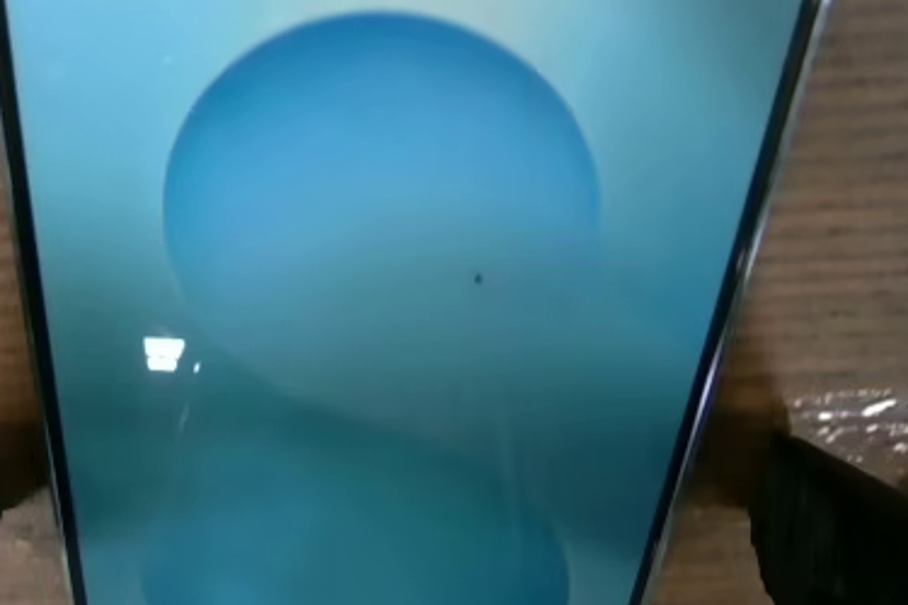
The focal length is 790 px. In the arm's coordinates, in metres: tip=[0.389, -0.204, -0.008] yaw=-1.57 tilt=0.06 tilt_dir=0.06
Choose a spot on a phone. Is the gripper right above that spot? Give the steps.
Phone: at (407, 1)
Going straight down, the gripper lands at: (376, 478)
Error right in the picture ≈ 0.002 m
Error up in the picture ≈ 0.057 m
Picture right, in the arm's axes = (cos(yaw), sin(yaw)) = (cos(-1.57), sin(-1.57)) = (0.001, -1.000)
Picture up, in the arm's axes = (-sin(yaw), cos(yaw)) = (1.000, 0.001)
Move = error right * picture right + error up * picture up = 0.002 * (0.001, -1.000) + 0.057 * (1.000, 0.001) = (0.057, -0.002) m
New position = tip + move = (0.389, -0.204) + (0.057, -0.002) = (0.446, -0.206) m
Distance to move = sqrt(0.057^2 + (-0.002)^2) = 0.057 m
Lined up (within 0.02 m)? 0.057 >= 0.02, so no
